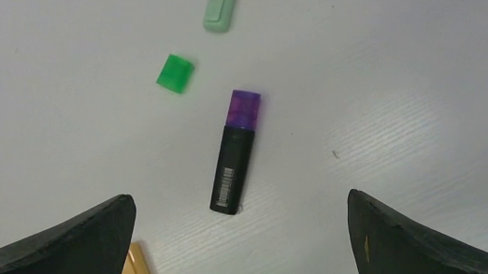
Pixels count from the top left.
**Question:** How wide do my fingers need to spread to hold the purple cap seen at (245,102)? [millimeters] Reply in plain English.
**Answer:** The physical width of the purple cap seen at (245,102) comes out to 25 millimeters.

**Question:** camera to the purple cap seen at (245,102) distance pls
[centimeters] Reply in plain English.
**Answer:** The purple cap seen at (245,102) has a depth from the camera of 31.0 centimeters.

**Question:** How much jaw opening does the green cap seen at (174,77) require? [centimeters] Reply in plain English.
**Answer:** From the image, the width of the green cap seen at (174,77) is estimated at 2.6 centimeters.

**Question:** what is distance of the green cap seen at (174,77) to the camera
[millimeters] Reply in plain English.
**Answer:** Along the camera's viewing axis, the green cap seen at (174,77) is 334 millimeters out.

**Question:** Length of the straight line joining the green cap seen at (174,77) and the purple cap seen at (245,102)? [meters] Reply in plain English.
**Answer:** Between the green cap seen at (174,77) and the purple cap seen at (245,102), the distance is 0.074 meters.

